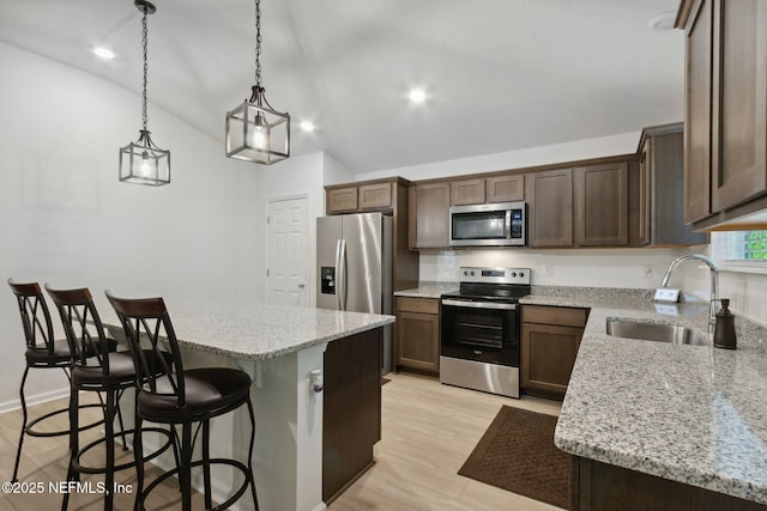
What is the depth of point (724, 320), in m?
1.470
